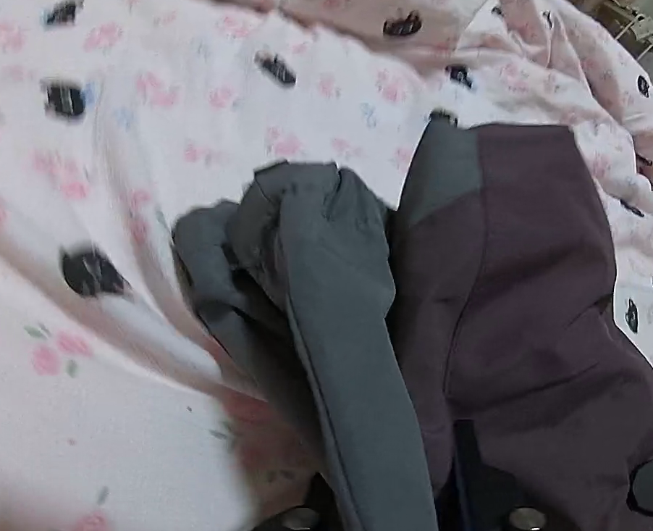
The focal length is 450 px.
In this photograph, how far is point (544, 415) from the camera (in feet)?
0.377

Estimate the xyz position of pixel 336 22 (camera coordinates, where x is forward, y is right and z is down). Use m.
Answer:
(0.299, 0.000, -0.183)

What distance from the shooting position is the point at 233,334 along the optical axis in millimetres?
120

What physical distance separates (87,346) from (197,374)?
33 millimetres

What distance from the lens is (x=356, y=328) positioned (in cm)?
9.0

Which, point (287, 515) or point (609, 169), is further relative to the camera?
point (609, 169)

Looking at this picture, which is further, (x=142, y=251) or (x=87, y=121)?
(x=87, y=121)

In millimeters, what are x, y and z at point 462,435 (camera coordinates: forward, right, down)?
(99, 33, 41)

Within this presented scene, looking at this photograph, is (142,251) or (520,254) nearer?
(520,254)

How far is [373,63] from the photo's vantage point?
0.305 metres

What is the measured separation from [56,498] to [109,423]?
0.026m

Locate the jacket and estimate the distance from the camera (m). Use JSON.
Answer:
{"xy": [515, 295], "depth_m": 0.117}

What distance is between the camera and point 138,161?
0.553 ft

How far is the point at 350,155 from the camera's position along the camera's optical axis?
248 mm

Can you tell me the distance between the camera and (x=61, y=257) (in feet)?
0.399

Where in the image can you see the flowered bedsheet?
[8, 136]

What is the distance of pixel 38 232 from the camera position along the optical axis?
0.409ft

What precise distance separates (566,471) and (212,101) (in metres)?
0.230

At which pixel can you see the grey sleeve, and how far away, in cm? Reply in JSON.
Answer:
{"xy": [349, 367], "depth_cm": 8.4}

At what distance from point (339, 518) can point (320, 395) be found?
1.00 inches
